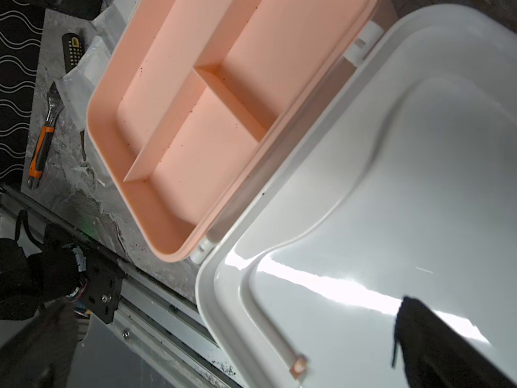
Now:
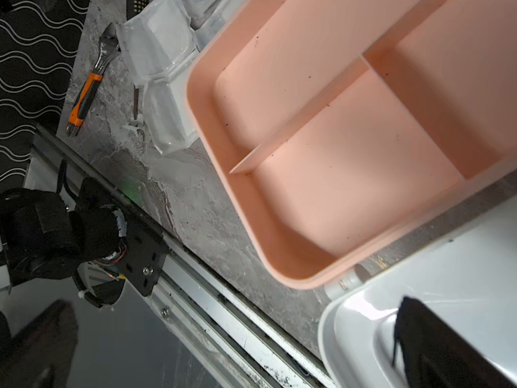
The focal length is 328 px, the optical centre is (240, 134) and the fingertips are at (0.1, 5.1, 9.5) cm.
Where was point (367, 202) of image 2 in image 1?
[220, 181]
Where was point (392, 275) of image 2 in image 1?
[239, 232]
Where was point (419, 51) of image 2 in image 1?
[239, 57]
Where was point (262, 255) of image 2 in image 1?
[150, 243]
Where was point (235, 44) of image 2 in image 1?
[123, 77]
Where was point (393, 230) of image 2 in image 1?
[224, 194]
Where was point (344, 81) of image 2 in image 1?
[194, 90]
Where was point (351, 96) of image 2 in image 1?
[204, 101]
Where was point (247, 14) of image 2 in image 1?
[123, 51]
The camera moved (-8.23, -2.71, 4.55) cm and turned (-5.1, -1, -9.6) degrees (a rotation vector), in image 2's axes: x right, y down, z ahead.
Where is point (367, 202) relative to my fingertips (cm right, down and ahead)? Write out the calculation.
In image 1: (220, 181)
Lens distortion: small
Without the rotation = (220, 181) rotated by (5.1, 1, 9.6) degrees = (221, 148)
Parallax in x = 221 - 367 = -146 px
Pixels from centre = 221 - 240 = -19 px
Depth = (focal length * move right - pixels from centre * move ahead) / parallax = (328 * (-8.23) - (-19) * 4.55) / (-146) = (-2699.44 - (-86.45)) / (-146) = -2612.99 / (-146) = 17.9 cm
Right of the camera ≈ 7.0 cm
Down from the camera ≈ 3.5 cm
From the fingertips = (right, down, depth) - fingertips = (7.0, 3.5, 17.9) - (0.1, 5.1, 9.5) = (6.9, -1.6, 8.4) cm
Between the fingers? no
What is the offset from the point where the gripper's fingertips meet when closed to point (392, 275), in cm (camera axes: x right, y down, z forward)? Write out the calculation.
In image 1: (239, 232)
Lens distortion: small
Without the rotation = (239, 232) rotated by (5.1, 1, 9.6) degrees = (231, 200)
Parallax in x = 231 - 392 = -161 px
Pixels from centre = 231 - 240 = -9 px
Depth = (focal length * move right - pixels from centre * move ahead) / parallax = (328 * (-8.23) - (-9) * 4.55) / (-161) = (-2699.44 - (-40.95)) / (-161) = -2658.49 / (-161) = 16.5 cm
Right of the camera ≈ 7.7 cm
Down from the camera ≈ 6.7 cm
From the fingertips = (right, down, depth) - fingertips = (7.7, 6.7, 16.5) - (0.1, 5.1, 9.5) = (7.6, 1.6, 7.0) cm
Between the fingers? no
